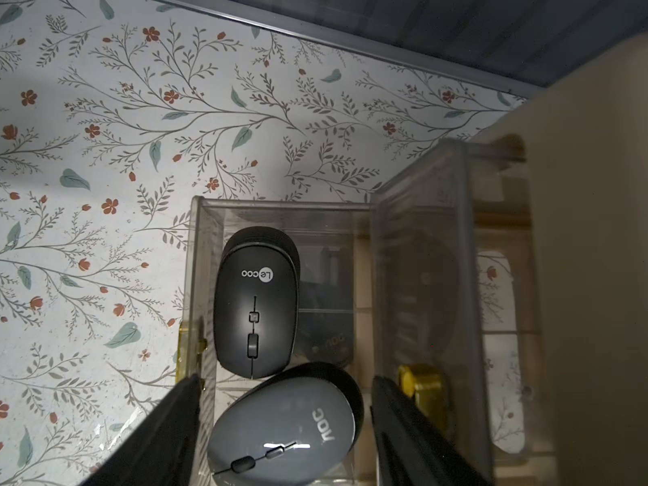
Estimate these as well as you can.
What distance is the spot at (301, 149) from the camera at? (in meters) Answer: Depth: 0.316 m.
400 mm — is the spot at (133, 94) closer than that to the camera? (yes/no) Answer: Yes.
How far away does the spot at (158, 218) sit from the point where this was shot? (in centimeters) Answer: Close to 26.7 cm.
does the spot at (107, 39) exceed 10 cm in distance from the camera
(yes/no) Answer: Yes.
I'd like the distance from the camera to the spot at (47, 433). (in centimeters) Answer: It's 22.2 cm away.
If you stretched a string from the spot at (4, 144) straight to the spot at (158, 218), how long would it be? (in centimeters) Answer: The distance is about 17.1 cm.
